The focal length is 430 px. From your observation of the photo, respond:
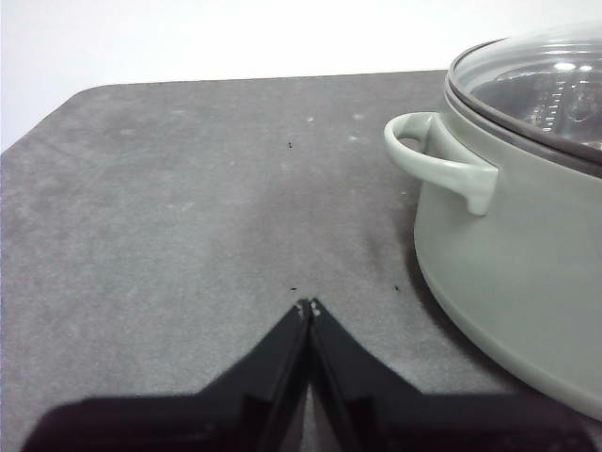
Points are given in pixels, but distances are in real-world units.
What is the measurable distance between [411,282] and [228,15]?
1.831ft

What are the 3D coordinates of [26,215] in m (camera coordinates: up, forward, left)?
(0.010, 0.392, 0.257)

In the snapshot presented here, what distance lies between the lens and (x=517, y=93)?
0.968ft

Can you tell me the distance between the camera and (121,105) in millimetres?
632

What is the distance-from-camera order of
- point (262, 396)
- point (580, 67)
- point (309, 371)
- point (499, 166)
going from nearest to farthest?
point (262, 396), point (309, 371), point (499, 166), point (580, 67)

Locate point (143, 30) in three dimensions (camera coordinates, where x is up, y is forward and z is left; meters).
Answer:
(0.309, 0.677, 0.259)

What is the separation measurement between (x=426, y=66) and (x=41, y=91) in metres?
0.651

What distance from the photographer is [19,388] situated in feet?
0.797

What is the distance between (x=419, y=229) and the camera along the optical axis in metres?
0.270

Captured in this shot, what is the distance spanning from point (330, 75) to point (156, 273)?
1.707ft

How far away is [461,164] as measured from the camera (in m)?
0.189

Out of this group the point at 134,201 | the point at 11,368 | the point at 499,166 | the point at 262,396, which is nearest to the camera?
the point at 262,396

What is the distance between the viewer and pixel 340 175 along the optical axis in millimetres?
437

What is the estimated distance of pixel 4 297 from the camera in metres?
0.304

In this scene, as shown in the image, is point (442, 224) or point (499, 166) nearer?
point (499, 166)

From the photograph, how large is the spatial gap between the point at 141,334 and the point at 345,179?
0.801ft

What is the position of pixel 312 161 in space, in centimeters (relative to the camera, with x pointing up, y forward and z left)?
(7.1, 46.5, -0.5)

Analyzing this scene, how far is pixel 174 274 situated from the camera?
0.319 m

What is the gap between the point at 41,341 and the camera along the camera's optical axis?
10.64 inches

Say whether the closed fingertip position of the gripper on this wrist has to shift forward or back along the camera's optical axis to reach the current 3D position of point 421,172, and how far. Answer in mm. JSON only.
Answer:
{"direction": "forward", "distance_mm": 63}

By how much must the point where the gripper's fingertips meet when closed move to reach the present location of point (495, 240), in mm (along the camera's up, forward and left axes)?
(20, 65, -86)

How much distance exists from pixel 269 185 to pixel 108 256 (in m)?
0.162

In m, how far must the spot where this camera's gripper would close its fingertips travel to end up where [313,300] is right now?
0.163

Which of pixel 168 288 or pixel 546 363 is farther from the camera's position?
pixel 168 288

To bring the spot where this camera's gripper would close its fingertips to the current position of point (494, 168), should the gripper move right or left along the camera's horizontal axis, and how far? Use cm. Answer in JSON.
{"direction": "right", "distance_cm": 8.1}

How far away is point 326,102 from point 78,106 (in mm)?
367
